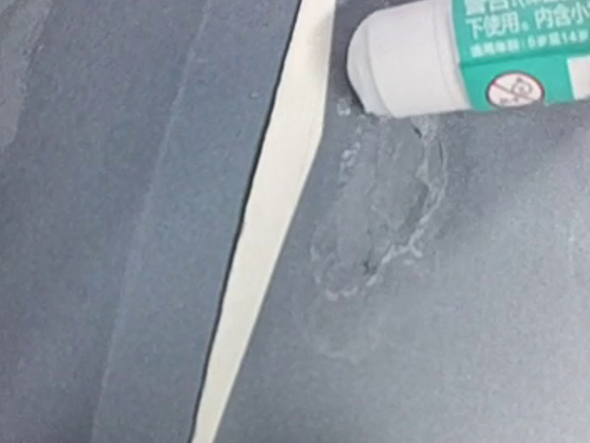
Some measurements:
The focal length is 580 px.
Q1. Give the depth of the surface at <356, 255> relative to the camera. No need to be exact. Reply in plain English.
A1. From the lens, the surface at <356, 255> is about 11 cm away.

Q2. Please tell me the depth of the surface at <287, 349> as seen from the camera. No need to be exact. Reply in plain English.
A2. The depth at the surface at <287, 349> is 10 cm.

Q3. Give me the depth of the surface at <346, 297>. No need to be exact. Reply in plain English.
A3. The surface at <346, 297> is at a depth of 11 cm.

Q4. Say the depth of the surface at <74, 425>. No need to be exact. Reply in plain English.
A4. From the lens, the surface at <74, 425> is about 9 cm away.

